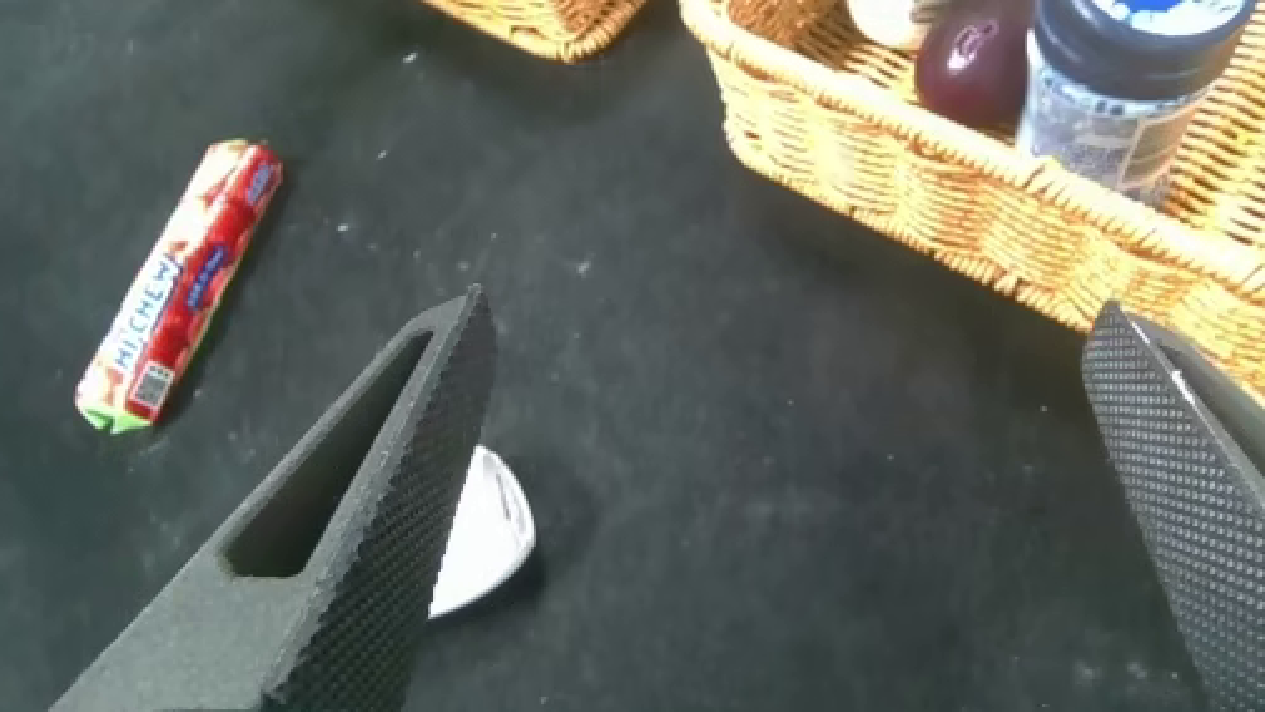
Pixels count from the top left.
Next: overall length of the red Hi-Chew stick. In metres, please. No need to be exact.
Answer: 0.13 m
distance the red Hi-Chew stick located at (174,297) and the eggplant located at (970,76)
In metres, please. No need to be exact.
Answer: 0.32 m
